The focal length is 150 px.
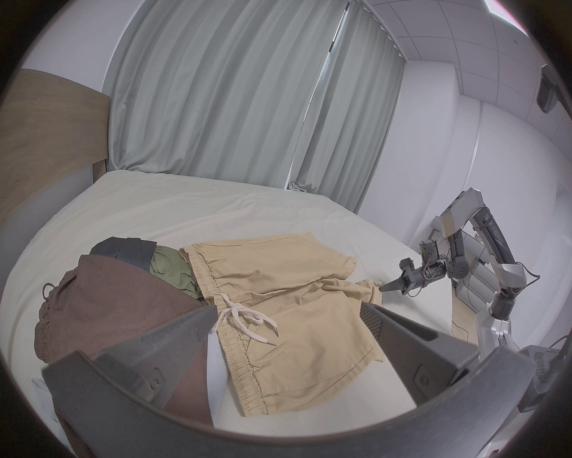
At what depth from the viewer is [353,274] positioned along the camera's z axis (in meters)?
0.465

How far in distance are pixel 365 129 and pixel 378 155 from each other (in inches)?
20.15

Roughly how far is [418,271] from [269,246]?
44.5 centimetres

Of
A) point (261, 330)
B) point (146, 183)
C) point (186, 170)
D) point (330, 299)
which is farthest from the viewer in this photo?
point (186, 170)

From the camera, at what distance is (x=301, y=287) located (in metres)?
0.312

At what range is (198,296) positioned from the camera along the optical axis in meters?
0.232

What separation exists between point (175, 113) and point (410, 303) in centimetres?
150.5

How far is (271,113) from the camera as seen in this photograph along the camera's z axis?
1.010 metres

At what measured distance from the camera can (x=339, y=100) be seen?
3.802ft

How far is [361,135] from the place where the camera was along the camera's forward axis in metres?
1.512

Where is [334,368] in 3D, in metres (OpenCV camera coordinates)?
(0.077, 0.224, 0.188)

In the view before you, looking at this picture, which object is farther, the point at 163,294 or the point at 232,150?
the point at 232,150

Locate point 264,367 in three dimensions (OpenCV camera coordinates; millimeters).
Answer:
(-30, 193, 170)

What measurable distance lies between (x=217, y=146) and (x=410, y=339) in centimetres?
125.0

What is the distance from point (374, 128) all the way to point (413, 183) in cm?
89.5

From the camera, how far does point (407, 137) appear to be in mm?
1557

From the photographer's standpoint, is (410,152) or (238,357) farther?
(410,152)

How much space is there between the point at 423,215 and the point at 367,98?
5.469ft

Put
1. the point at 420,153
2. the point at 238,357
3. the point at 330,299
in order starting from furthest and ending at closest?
the point at 420,153 → the point at 330,299 → the point at 238,357

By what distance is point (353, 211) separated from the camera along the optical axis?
219.1cm

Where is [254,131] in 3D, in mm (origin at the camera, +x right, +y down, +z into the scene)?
(-236, -737, 1035)

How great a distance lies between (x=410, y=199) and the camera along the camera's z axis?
171.0cm

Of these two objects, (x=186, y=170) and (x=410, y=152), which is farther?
(x=410, y=152)
